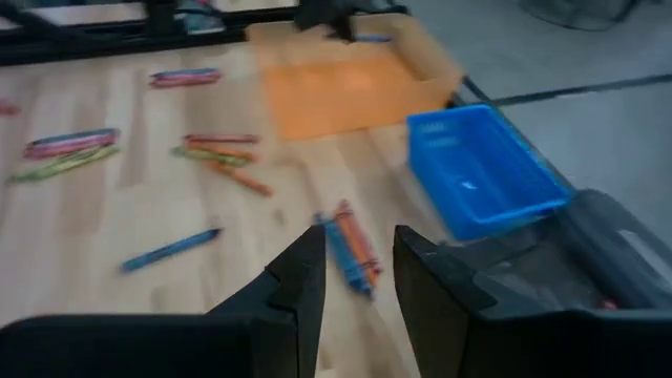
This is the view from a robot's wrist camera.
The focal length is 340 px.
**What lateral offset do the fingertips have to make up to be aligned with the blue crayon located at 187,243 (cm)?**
left: 15.1

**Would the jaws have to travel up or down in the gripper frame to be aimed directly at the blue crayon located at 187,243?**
down

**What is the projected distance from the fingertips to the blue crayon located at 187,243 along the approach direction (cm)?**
18.9

